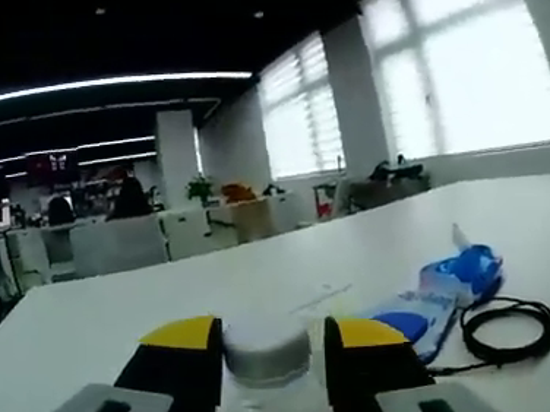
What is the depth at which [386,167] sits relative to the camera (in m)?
2.62

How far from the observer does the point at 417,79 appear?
251.1 centimetres

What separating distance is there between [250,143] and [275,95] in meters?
1.09

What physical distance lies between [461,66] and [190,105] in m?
4.63

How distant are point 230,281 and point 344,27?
341.6cm

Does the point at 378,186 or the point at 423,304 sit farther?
the point at 378,186

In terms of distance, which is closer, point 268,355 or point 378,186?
point 268,355

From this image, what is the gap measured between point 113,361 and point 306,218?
347.1cm

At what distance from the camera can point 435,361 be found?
28.8 cm

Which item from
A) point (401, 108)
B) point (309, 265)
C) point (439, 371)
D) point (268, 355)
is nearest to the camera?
point (268, 355)

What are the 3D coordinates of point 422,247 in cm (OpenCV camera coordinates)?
(36.3, 11.0, 70.6)

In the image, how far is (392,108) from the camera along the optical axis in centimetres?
286.1

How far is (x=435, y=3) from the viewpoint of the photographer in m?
2.08

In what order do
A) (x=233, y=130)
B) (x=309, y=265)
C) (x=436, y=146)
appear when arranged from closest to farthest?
(x=309, y=265) → (x=436, y=146) → (x=233, y=130)

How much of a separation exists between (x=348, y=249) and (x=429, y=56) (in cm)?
240.2

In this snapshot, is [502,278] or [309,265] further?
[309,265]

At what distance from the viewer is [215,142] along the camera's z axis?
5651mm

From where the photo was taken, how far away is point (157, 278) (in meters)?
0.82

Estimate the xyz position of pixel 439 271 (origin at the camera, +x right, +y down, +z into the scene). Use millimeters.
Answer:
(251, 105, 422)

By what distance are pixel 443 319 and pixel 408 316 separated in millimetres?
51

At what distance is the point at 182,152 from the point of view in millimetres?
5197

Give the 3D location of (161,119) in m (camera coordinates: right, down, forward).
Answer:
(-2.019, -1.502, 5.079)

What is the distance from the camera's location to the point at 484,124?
2012mm
